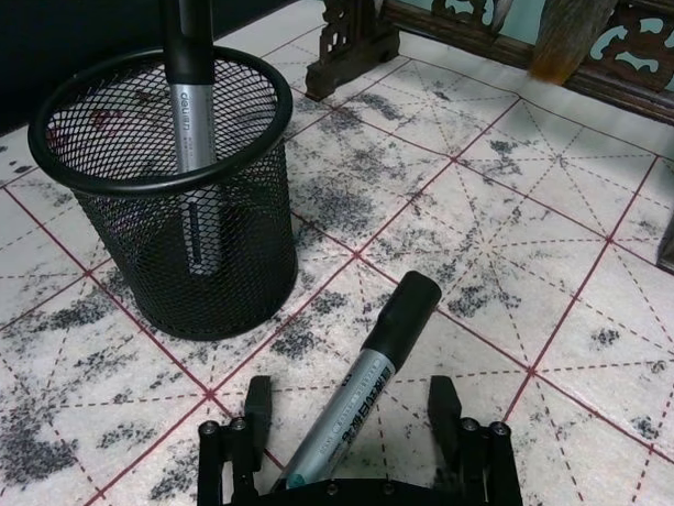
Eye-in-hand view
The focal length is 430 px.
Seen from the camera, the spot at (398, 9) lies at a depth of 29.5 cm.
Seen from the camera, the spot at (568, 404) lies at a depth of 18.5 cm.
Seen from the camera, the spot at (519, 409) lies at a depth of 18.3 cm.
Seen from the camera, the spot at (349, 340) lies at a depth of 20.3 cm.
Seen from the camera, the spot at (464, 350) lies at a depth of 20.0 cm.
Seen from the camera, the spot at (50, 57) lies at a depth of 36.9 cm.
